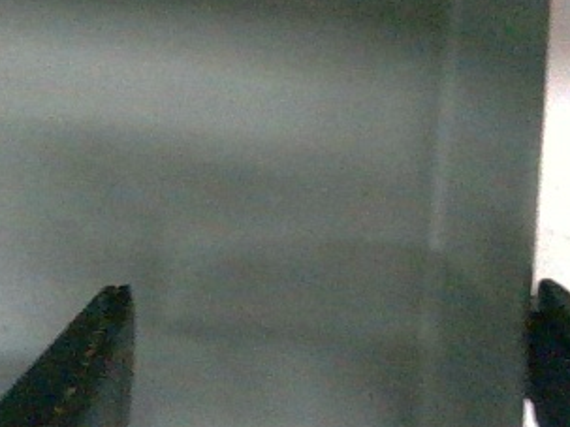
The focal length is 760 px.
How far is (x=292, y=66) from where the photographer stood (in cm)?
10.9

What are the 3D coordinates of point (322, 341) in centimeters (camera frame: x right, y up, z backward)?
(0.5, -1.8, -10.9)

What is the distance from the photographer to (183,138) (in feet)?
0.351

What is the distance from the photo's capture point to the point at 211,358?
0.353 ft

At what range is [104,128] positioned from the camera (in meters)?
0.106

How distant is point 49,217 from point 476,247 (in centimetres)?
6.1

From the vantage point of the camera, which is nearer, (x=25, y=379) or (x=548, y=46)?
(x=25, y=379)

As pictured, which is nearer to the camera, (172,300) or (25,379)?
(25,379)

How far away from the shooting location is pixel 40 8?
10.6 centimetres

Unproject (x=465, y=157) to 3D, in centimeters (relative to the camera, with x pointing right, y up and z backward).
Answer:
(2.6, 0.8, -10.8)

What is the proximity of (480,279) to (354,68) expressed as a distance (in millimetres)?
35

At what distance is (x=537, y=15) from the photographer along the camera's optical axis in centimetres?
11.1

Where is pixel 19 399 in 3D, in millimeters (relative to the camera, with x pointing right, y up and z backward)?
(-27, -19, -77)

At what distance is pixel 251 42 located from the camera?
0.108 metres

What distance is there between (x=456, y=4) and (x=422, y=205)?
0.030 meters

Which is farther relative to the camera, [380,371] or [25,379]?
[380,371]

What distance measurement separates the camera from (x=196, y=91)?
10.7cm

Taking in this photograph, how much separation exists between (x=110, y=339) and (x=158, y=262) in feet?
0.071

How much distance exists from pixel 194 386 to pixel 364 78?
50 millimetres

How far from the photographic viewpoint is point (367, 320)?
108 mm

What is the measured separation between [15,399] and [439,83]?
7.0 centimetres
